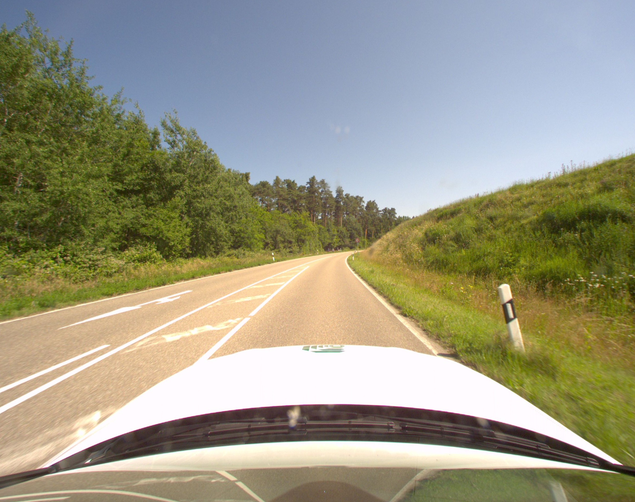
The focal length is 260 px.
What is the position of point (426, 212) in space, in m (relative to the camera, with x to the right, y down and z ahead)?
(14.67, -5.16, 34.73)

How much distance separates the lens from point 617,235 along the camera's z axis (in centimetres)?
918

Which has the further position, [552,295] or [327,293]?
[552,295]

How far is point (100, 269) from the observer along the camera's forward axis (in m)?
12.9

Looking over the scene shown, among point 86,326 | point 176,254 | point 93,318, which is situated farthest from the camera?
point 176,254

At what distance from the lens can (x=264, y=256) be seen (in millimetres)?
36494

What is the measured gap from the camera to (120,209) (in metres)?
21.0

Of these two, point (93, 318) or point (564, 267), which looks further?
point (564, 267)

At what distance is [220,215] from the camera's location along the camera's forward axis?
95.2 feet

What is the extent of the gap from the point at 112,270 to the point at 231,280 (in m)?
6.95

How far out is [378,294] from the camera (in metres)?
8.51

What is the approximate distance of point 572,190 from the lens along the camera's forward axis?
1353 cm

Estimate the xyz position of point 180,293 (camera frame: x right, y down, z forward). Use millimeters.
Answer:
(-4833, 1467, 9196)

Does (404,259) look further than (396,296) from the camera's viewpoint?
Yes

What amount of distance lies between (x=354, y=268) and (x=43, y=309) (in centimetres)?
1465

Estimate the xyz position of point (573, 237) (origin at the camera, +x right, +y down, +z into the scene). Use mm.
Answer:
(10872, -580, 10901)

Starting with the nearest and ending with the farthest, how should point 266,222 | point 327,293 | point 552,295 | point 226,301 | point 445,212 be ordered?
point 226,301 < point 327,293 < point 552,295 < point 445,212 < point 266,222

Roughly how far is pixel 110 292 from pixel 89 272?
6.48m

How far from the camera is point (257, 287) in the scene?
10363 mm

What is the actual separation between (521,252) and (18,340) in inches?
667

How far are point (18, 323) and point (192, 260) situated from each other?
19320 mm

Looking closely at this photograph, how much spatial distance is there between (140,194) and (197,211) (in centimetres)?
718

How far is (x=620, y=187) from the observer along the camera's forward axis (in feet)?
38.8
